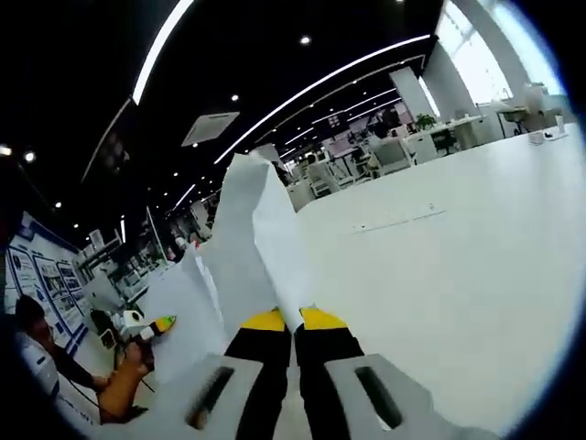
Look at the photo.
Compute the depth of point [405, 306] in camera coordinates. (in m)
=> 0.209 m
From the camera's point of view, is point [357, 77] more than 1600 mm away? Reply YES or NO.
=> YES
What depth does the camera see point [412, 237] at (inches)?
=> 13.4 in
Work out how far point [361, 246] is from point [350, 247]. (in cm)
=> 2.9 cm
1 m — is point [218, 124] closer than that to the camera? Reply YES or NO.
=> NO
